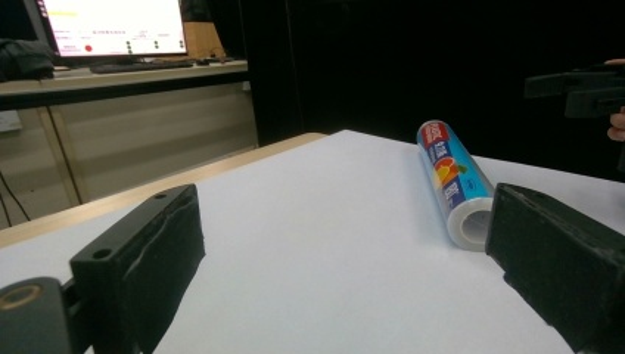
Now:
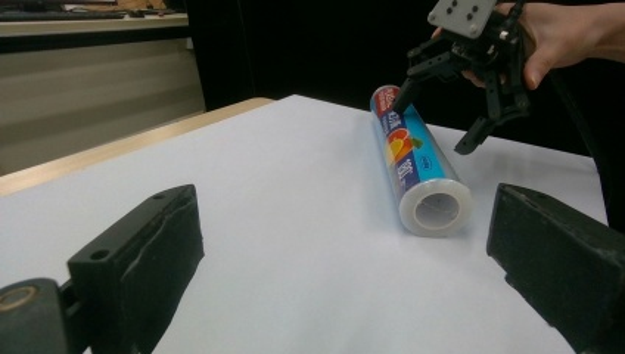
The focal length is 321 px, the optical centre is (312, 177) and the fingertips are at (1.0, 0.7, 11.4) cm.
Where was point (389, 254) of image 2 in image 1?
[435, 265]
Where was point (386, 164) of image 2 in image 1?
[434, 187]
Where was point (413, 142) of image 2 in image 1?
[458, 168]
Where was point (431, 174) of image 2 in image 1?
[475, 194]
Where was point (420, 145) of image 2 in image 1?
[465, 170]
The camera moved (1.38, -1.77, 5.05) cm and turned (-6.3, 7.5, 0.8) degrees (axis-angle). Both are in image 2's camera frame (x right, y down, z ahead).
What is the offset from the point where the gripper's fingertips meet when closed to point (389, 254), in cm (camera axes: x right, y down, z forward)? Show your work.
Match in image 1: (435, 265)
Lens distortion: small
Corrected for the turn = (435, 265) rotated by (6.3, -7.5, -0.8) degrees = (388, 224)
Disparity in y = 224 - 254 = -30 px
Pixels from centre = 224 - 177 = 47 px
Depth = (focal length * move down - pixels from centre * move ahead) / disparity = (321 * (-1.77) - 47 * 5.05) / (-30) = (-568.17 - 237.35) / (-30) = -805.52 / (-30) = 26.9 cm
Right of the camera = (x - centre x) * depth / focal length = (389 - 312) * 26.9 / 321 = 6.5 cm
Down from the camera = (y - centre y) * depth / focal length = (254 - 177) * 26.9 / 321 = 6.5 cm
From the fingertips = (right, down, depth) - fingertips = (6.5, 6.5, 26.9) - (1.0, 0.7, 11.4) = (5.5, 5.8, 15.5) cm
Between the fingers? no
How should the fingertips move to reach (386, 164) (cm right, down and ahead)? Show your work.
Match in image 1: (434, 187)
Lens distortion: small
Corrected for the turn = (434, 187) rotated by (6.3, -7.5, -0.8) degrees = (388, 151)
Disparity in y = 151 - 164 = -13 px
Pixels from centre = 151 - 177 = -26 px
Depth = (focal length * move down - pixels from centre * move ahead) / disparity = (321 * (-1.77) - (-26) * 5.05) / (-13) = (-568.17 - (-131.3)) / (-13) = -436.87 / (-13) = 33.6 cm
Right of the camera = (x - centre x) * depth / focal length = (386 - 312) * 33.6 / 321 = 7.7 cm
Down from the camera = (y - centre y) * depth / focal length = (164 - 177) * 33.6 / 321 = -1.4 cm
From the fingertips = (right, down, depth) - fingertips = (7.7, -1.4, 33.6) - (1.0, 0.7, 11.4) = (6.7, -2.1, 22.2) cm
Between the fingers? no
